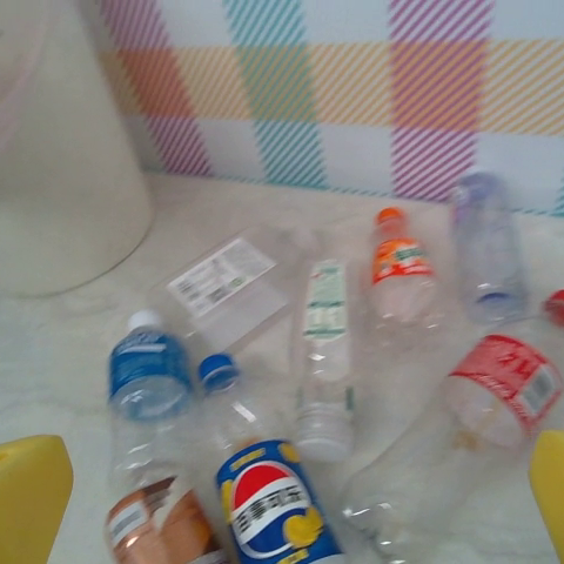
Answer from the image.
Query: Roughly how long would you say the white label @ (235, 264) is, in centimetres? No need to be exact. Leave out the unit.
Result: 9
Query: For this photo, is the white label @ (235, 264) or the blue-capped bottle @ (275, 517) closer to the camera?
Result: blue-capped bottle
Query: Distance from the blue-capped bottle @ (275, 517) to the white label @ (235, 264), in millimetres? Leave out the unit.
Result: 230
